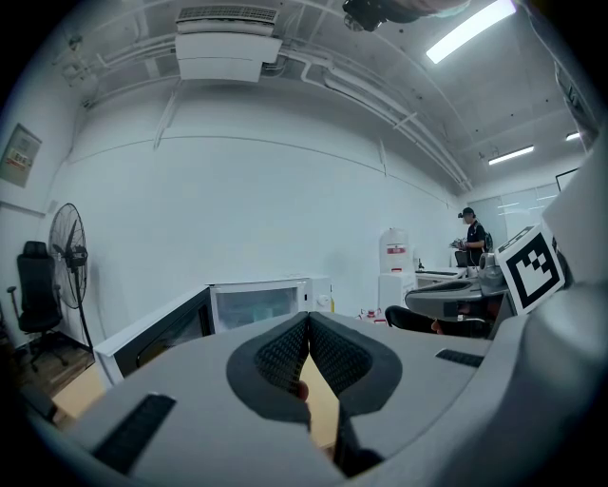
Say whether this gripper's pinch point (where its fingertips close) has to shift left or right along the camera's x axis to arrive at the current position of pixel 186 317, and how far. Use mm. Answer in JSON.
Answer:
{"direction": "left", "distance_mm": 253}

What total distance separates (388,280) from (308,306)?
1.224 meters

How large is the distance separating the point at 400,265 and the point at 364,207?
72.3 centimetres

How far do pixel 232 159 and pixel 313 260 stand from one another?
3.571ft

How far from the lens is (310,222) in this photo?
1214 mm

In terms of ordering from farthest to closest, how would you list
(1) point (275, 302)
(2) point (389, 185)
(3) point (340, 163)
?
(2) point (389, 185) > (3) point (340, 163) > (1) point (275, 302)

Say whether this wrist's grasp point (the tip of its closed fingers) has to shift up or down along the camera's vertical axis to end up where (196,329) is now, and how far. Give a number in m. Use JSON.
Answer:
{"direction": "down", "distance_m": 0.165}

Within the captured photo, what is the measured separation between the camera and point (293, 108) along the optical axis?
1270 mm

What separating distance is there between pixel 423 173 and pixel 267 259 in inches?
126.43

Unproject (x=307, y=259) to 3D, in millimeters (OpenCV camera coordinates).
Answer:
(20, 137, 1176)

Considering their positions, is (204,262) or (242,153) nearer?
(204,262)

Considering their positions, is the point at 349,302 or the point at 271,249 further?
the point at 349,302

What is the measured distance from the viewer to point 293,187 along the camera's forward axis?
46.66 inches

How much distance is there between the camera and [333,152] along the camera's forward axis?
139.9cm

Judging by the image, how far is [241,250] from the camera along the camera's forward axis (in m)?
0.997

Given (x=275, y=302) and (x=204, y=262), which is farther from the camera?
(x=204, y=262)

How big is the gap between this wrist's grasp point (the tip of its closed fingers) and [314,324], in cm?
1.7

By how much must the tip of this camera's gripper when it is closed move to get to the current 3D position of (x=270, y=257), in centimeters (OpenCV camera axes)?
(-27.1, 5.9, 96.0)

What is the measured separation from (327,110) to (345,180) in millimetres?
1045

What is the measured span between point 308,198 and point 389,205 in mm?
1141

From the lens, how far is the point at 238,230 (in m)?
0.999

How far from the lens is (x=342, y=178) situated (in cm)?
139.7

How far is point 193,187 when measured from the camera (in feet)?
2.909

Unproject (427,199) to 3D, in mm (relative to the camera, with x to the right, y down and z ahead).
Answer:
(2263, -804, 2131)

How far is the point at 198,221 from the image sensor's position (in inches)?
35.17

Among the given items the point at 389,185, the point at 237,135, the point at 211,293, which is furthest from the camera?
the point at 389,185

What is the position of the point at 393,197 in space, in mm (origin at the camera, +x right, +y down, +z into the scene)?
(1194, -609, 1706)
